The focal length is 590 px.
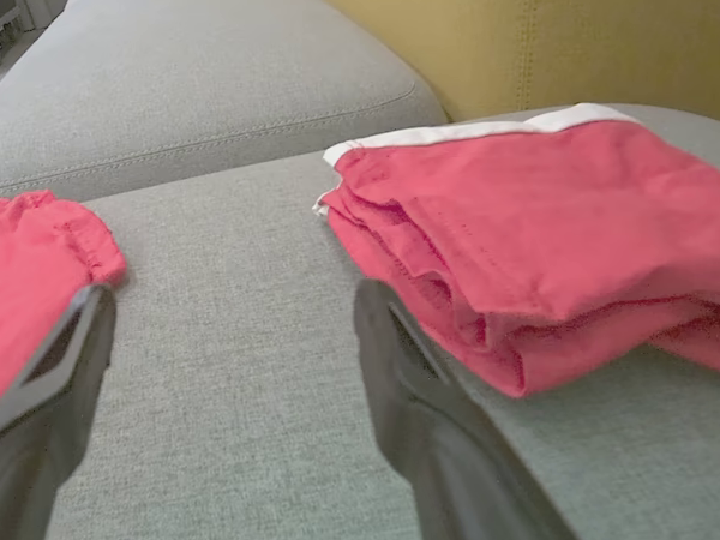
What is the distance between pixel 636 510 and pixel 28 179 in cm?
53.3

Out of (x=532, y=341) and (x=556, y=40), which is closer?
(x=532, y=341)

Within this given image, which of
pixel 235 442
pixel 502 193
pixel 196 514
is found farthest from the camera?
pixel 502 193

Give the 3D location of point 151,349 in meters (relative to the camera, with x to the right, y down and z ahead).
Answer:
(-0.083, 0.032, 0.227)

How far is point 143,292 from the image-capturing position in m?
0.261

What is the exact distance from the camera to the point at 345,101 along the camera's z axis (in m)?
0.582

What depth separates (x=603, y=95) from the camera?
1.841 feet

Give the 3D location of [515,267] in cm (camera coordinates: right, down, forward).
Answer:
(4.7, -0.1, 19.8)

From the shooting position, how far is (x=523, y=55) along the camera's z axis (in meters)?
0.555

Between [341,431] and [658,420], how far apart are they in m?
0.093

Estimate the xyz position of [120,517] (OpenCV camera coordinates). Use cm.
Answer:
(-7.1, 7.5, 16.9)

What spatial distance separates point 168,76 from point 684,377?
56.5 cm

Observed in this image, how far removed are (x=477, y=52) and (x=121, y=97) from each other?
13.99 inches

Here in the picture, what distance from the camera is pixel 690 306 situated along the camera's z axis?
0.627 ft

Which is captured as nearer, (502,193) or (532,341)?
(532,341)

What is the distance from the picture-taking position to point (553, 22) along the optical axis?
531 millimetres

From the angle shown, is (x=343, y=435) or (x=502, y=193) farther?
(x=502, y=193)

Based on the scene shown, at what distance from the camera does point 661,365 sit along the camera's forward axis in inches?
8.39

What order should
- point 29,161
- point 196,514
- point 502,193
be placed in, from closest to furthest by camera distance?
point 196,514 → point 502,193 → point 29,161

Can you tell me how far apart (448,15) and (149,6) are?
0.587 m

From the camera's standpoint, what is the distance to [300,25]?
29.88 inches

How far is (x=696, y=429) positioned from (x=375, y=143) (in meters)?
0.165

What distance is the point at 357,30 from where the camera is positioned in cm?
74.7
